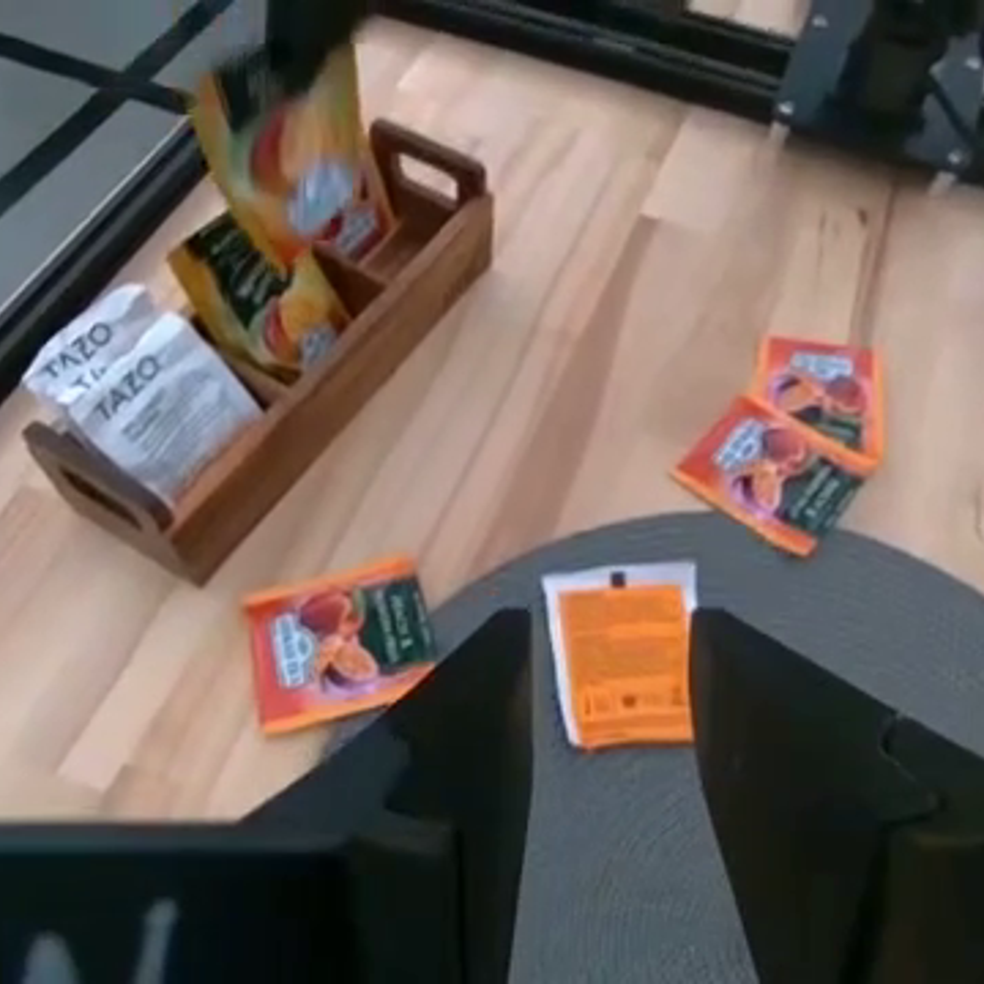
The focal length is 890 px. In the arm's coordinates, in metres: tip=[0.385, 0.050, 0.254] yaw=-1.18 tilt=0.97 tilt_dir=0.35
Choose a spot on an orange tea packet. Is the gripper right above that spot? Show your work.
Orange tea packet: at (815, 381)
Going straight down, the gripper lands at: (517, 965)
Offset right in the picture ≈ 0.152 m
Offset up in the picture ≈ 0.274 m
Picture right, in the arm's axes = (cos(yaw), sin(yaw)) = (cos(-1.18), sin(-1.18)) = (0.381, -0.925)
Picture up, in the arm's axes = (-sin(yaw), cos(yaw)) = (0.925, 0.381)
Move = offset right × picture right + offset up × picture up = 0.152 × (0.381, -0.925) + 0.274 × (0.925, 0.381) = (0.311, -0.036) m
Target = tip + move = (0.385, 0.050) + (0.311, -0.036) = (0.696, 0.014) m
Length of the move = √(0.311² + (-0.036)²) = 0.313 m
Lined up (within 0.02 m)? 0.313 ≥ 0.02, so no
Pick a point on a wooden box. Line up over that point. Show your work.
Wooden box: at (403, 288)
Going straight down, the gripper lands at: (517, 965)
Offset right in the picture ≈ -0.062 m
Offset up in the picture ≈ 0.282 m
Picture right, in the arm's axes = (cos(yaw), sin(yaw)) = (cos(-1.18), sin(-1.18)) = (0.381, -0.925)
Picture up, in the arm's axes = (-sin(yaw), cos(yaw)) = (0.925, 0.381)
Move = offset right × picture right + offset up × picture up = -0.062 × (0.381, -0.925) + 0.282 × (0.925, 0.381) = (0.237, 0.165) m
Target = tip + move = (0.385, 0.050) + (0.237, 0.165) = (0.622, 0.215) m
Length of the move = √(0.237² + 0.165²) = 0.289 m
Lined up before moving (within 0.02 m)? 0.289 ≥ 0.02, so no
